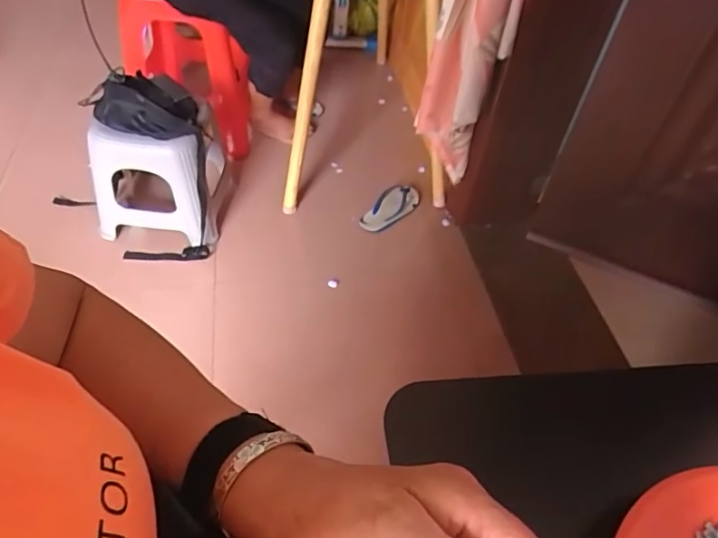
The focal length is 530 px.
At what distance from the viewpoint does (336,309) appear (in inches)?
60.11

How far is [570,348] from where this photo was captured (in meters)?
1.619

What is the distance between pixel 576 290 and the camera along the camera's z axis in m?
1.570

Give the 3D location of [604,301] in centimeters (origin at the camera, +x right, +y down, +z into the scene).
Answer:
(70.7, 9.3, 152.8)

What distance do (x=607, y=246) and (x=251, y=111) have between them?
1163 mm

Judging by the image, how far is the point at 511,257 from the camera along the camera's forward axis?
163.0 centimetres

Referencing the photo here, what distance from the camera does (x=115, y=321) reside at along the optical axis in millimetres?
330

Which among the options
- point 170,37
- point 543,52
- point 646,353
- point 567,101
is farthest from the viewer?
point 170,37

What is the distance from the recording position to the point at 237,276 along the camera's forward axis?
1524mm

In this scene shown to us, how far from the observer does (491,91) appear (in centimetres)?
125.5

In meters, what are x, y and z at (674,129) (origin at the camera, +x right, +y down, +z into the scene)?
(0.695, -0.309, 1.170)

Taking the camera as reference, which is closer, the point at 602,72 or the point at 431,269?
the point at 602,72

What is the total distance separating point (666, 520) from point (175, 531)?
0.256 metres

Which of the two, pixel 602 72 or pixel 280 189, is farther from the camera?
pixel 280 189

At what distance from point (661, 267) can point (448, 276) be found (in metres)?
0.559

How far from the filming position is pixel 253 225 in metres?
1.578

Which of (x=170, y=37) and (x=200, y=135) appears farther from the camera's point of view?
(x=170, y=37)

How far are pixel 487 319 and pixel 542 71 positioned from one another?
2.076 ft

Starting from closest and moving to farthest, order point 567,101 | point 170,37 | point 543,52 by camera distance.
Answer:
point 543,52
point 567,101
point 170,37

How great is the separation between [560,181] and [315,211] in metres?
0.706

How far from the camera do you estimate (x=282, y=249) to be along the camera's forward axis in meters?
1.556

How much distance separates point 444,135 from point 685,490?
1209mm

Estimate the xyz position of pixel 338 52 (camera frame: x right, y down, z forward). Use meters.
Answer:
(-0.087, -0.923, 2.263)
